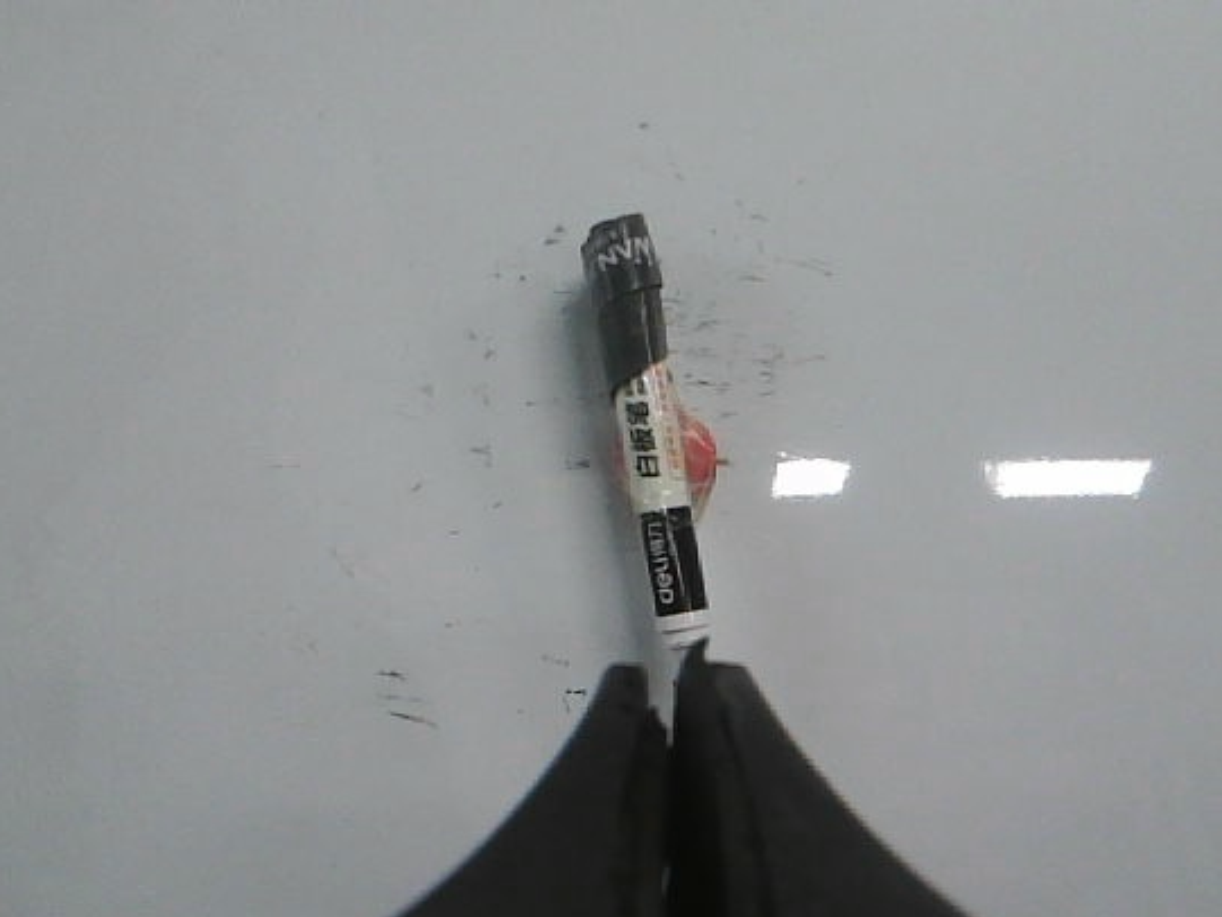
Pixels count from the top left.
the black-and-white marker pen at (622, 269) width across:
0.016 m
